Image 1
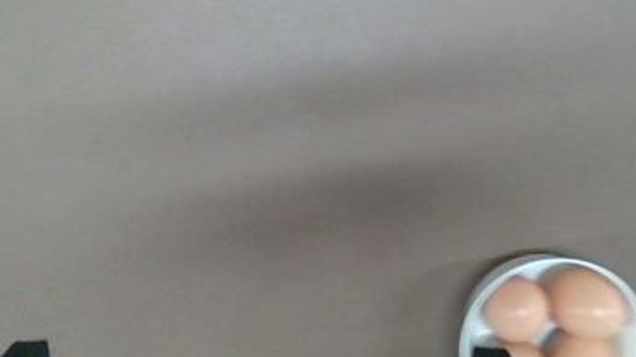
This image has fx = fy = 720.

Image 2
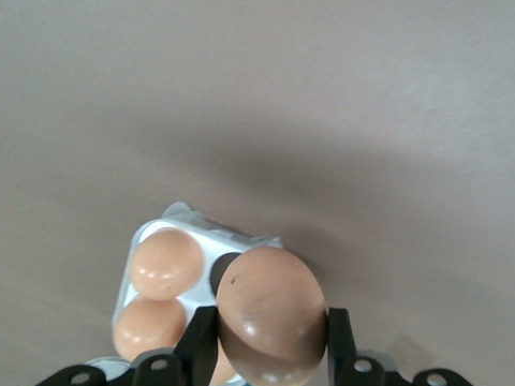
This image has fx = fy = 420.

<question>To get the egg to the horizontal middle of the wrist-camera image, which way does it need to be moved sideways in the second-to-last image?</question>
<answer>Left.</answer>
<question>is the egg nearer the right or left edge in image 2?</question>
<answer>Left.</answer>
